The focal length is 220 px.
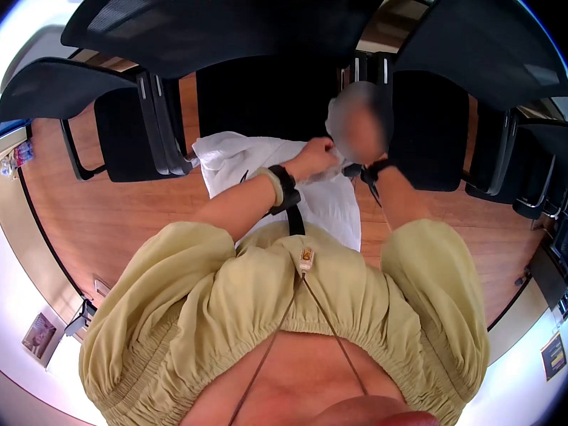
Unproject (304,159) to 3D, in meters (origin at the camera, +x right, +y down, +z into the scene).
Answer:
(0.038, -0.097, 0.392)

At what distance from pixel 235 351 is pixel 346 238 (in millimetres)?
451

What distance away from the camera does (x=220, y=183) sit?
0.747 m

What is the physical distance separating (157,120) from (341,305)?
0.633m

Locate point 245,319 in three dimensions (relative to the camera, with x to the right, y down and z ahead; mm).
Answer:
(-31, 87, 161)

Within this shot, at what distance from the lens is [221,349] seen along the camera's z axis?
13.6cm

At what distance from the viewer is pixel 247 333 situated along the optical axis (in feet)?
0.502

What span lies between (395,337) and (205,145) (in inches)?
29.35

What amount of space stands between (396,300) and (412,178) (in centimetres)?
59.0

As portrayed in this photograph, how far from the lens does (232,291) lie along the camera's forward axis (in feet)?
0.583

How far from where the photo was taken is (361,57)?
15.45 inches

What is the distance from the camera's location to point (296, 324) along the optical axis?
0.171 m

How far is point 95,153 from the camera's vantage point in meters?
1.154

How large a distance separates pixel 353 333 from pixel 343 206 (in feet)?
1.663

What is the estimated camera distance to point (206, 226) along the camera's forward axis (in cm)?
25.4

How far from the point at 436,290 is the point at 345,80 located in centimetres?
48.2

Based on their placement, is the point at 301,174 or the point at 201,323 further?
the point at 301,174

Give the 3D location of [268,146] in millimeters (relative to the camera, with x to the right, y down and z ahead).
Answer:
(-47, -216, 683)

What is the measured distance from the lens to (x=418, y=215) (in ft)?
1.036
